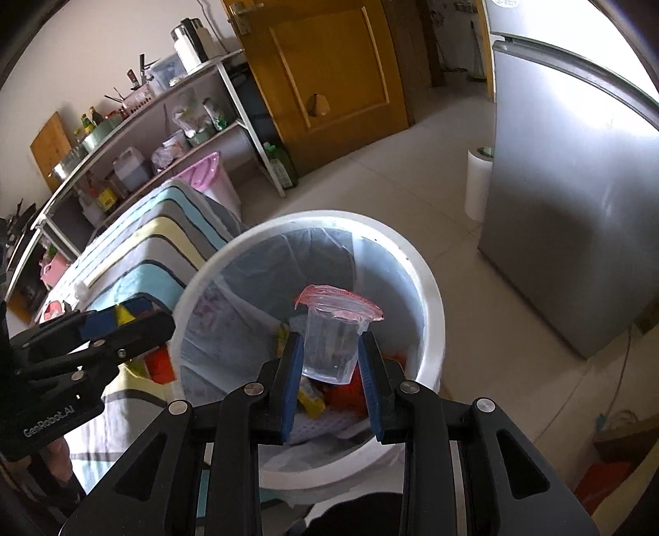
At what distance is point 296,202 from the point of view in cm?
109.5

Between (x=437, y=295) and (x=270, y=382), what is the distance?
123 millimetres

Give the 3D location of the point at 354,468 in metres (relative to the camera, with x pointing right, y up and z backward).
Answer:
(0.014, -0.104, -0.110)

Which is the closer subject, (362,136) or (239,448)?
(239,448)

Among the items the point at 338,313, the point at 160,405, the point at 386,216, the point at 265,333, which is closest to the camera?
the point at 338,313

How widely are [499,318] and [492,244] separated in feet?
0.651

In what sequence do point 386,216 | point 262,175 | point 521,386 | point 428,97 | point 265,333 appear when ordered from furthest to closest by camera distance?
point 428,97 > point 262,175 > point 386,216 > point 521,386 > point 265,333

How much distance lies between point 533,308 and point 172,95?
1.462 metres

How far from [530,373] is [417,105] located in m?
1.949

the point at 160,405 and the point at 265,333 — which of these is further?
the point at 265,333

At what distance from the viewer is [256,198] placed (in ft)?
3.992

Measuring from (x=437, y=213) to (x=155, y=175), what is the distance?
131.4 cm

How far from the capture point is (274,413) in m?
0.069

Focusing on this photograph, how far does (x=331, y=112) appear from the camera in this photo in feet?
3.478

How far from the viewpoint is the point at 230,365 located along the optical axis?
0.259 meters

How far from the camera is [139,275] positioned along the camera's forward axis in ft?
0.713

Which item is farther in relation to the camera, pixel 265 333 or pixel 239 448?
pixel 265 333

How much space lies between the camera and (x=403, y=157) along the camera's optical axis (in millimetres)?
1115

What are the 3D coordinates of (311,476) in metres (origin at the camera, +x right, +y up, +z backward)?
(-0.009, -0.113, -0.111)

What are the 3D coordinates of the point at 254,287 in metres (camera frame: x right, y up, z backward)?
(-0.085, -0.012, -0.288)

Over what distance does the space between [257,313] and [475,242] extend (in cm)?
71.9

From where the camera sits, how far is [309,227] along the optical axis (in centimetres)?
25.2

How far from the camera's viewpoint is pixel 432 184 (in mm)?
942
